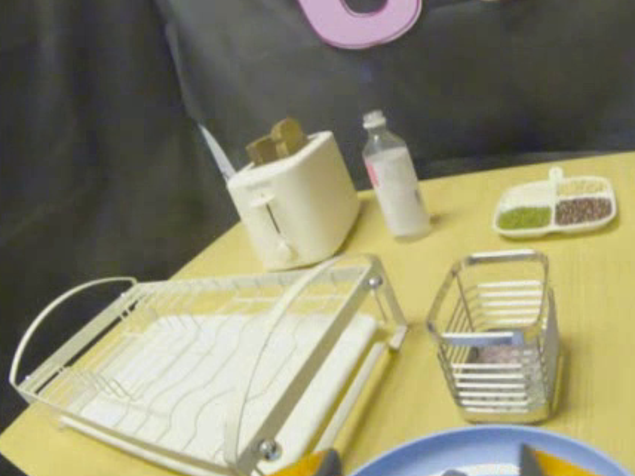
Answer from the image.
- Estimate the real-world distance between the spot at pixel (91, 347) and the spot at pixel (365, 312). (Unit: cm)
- 50 cm.
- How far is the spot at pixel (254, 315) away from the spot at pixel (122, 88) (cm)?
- 79 cm.
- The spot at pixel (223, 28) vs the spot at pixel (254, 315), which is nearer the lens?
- The spot at pixel (254, 315).
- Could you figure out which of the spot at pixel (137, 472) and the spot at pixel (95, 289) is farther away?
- The spot at pixel (95, 289).
